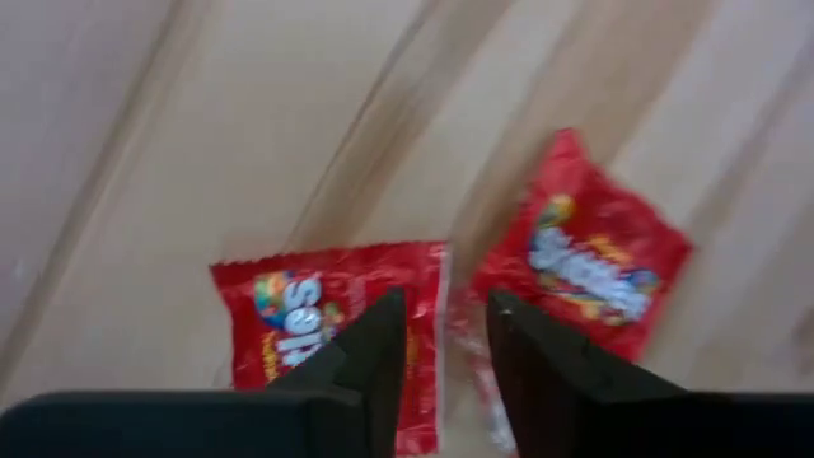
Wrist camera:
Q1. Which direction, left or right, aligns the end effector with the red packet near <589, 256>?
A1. Right

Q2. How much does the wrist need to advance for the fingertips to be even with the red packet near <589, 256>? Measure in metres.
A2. Around 0.035m

